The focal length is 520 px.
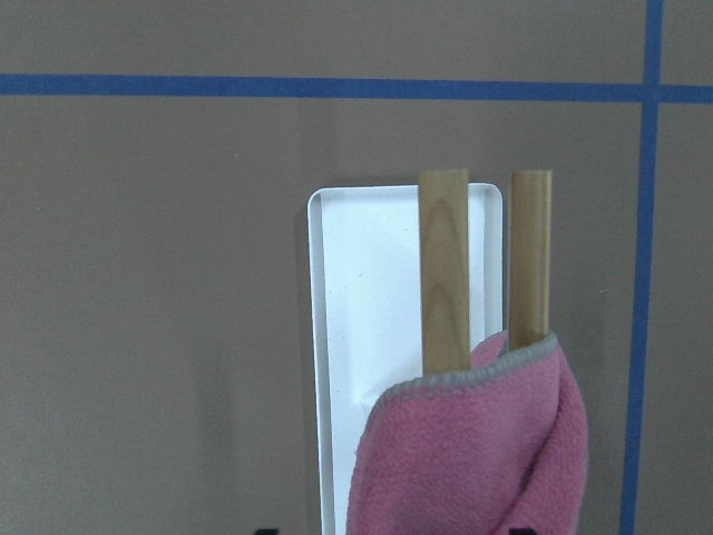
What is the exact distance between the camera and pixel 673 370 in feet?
1.05

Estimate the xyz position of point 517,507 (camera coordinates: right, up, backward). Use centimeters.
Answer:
(5.2, -7.7, -16.9)

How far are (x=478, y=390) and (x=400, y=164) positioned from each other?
158 mm

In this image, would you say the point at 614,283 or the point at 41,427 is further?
the point at 614,283

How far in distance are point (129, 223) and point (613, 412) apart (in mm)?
301

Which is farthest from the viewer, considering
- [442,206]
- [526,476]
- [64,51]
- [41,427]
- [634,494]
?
[634,494]

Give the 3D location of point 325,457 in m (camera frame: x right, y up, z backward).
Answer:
(-0.018, -0.106, -0.295)

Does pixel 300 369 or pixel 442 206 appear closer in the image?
pixel 442 206

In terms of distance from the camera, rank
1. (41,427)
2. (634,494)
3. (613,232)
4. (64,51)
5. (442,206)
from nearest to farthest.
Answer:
1. (442,206)
2. (64,51)
3. (41,427)
4. (613,232)
5. (634,494)

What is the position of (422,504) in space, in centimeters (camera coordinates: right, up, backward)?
(2.0, -7.0, -15.5)

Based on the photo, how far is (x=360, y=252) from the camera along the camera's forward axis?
0.930ft

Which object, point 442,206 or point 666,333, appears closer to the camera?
point 442,206

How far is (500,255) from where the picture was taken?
29.4cm

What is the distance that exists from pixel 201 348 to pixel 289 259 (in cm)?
6.8

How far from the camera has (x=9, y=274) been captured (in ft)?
0.87

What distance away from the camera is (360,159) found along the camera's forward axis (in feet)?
0.92

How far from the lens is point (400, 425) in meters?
0.16

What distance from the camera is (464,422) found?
155mm

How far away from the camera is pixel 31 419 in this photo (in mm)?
275

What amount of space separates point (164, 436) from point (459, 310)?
0.20m

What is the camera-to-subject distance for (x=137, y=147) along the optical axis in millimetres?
265

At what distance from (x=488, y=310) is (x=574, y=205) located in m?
0.08

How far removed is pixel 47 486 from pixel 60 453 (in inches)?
0.81
